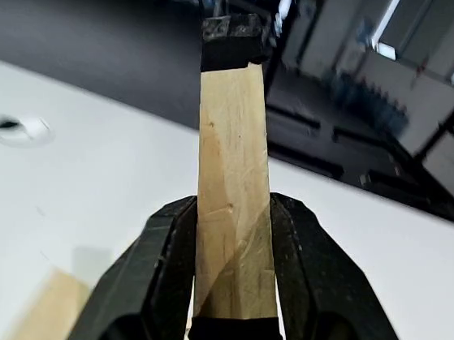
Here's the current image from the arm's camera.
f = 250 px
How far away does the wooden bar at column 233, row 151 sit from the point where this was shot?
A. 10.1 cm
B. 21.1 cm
A
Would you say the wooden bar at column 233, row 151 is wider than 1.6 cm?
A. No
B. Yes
B
